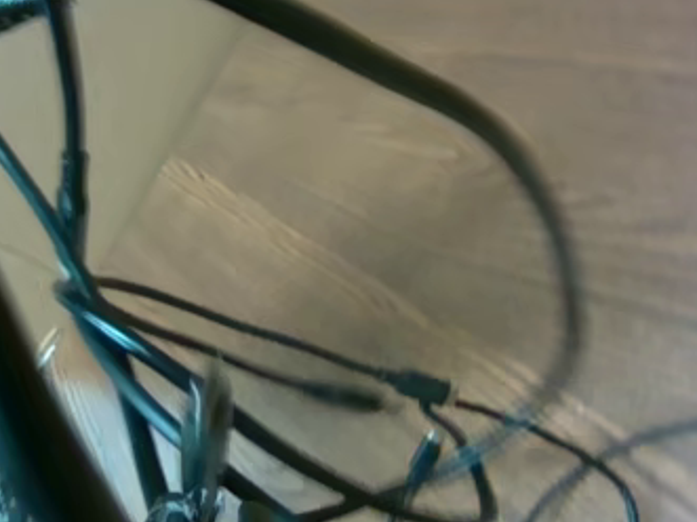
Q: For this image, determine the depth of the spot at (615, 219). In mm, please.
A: Around 456 mm
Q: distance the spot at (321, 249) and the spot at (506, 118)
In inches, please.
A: Around 7.4 in
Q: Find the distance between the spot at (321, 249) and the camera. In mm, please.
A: Around 625 mm
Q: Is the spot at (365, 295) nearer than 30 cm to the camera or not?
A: No
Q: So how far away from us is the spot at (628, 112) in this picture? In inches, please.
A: Around 19.1 in
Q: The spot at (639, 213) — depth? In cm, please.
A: Around 44.9 cm
